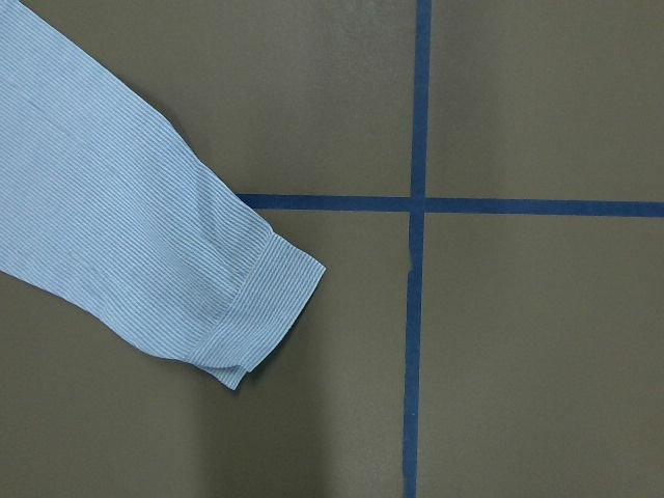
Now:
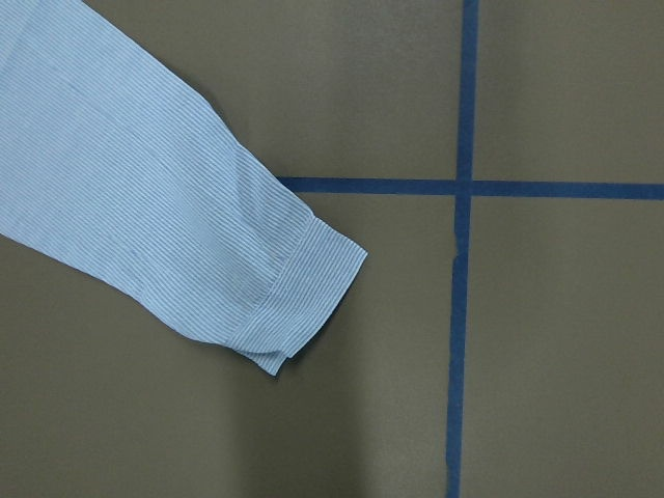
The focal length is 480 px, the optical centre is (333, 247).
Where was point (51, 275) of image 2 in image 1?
[10, 292]
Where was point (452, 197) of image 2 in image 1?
[407, 214]
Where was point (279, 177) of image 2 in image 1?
[239, 194]
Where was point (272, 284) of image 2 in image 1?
[232, 300]
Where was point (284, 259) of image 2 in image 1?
[244, 275]
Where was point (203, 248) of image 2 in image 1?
[164, 264]
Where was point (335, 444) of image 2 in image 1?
[295, 456]
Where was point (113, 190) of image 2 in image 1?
[73, 206]
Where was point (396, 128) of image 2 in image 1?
[353, 147]
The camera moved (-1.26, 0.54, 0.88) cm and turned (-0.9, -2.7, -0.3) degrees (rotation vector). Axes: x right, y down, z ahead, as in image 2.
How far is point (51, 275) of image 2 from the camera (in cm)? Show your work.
In image 1: (10, 292)
Lens distortion: small
With the camera's turn undone = (10, 292) rotated by (0.9, 2.7, 0.3) degrees = (42, 282)
Shift in x = 42 - 51 = -9 px, too small to triangulate
Depth by eye ≈ 34.1 cm
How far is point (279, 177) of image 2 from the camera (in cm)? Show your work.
In image 1: (239, 194)
Lens distortion: small
With the camera's turn undone = (239, 194) rotated by (0.9, 2.7, 0.3) degrees = (262, 186)
Shift in x = 262 - 279 = -17 px
Pixels from centre = 262 - 333 = -71 px
Depth = (focal length * move right - pixels from centre * move ahead) / shift = (480 * (-1.26) - (-71) * 0.88) / (-17) = (-604.8 - (-62.48)) / (-17) = -542.32 / (-17) = 31.9 cm
